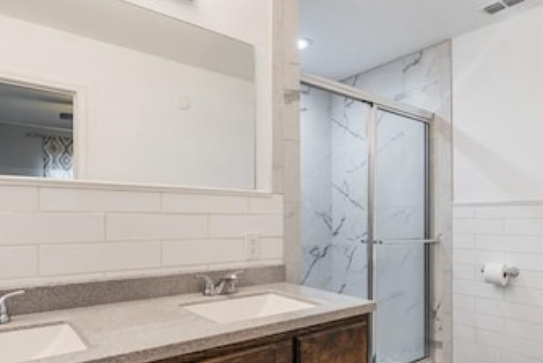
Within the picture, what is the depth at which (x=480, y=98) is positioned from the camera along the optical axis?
2625mm

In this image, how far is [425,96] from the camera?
2949 millimetres

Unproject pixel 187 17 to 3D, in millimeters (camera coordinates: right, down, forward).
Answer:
(-347, -663, 1737)

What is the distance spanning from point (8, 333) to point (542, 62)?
2860 mm

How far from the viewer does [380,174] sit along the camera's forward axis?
9.21ft

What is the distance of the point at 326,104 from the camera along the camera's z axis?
2.95 m

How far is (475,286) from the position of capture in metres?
2.51

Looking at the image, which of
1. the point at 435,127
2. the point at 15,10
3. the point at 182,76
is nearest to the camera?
the point at 15,10

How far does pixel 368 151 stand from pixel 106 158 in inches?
67.3

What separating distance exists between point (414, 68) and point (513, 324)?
1.91 meters

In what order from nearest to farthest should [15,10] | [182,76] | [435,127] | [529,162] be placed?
[15,10], [182,76], [529,162], [435,127]

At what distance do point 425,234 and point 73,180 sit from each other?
7.66 feet

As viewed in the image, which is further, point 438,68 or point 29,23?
point 438,68

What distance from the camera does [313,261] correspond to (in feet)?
8.76

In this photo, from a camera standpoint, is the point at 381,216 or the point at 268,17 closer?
the point at 268,17

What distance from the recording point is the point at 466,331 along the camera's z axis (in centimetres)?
251

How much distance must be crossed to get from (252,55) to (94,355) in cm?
148

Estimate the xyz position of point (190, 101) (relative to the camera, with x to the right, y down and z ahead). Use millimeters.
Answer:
(-338, -319, 1712)

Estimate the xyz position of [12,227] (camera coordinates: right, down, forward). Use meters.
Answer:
(-0.81, 0.15, 1.23)

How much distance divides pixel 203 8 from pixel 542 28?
77.1 inches

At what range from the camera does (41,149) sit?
1322mm

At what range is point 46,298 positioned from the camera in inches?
48.5

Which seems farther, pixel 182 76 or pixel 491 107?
pixel 491 107
